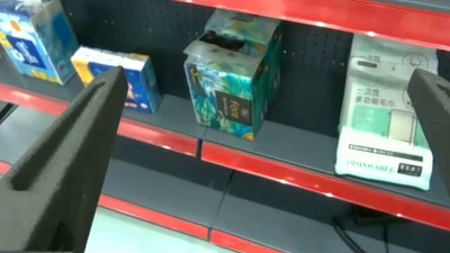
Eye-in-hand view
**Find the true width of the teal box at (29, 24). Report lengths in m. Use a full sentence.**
The teal box at (29, 24) is approximately 0.155 m in width.

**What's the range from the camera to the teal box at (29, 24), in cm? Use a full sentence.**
In camera coordinates, the teal box at (29, 24) has a depth of 71.7 cm.

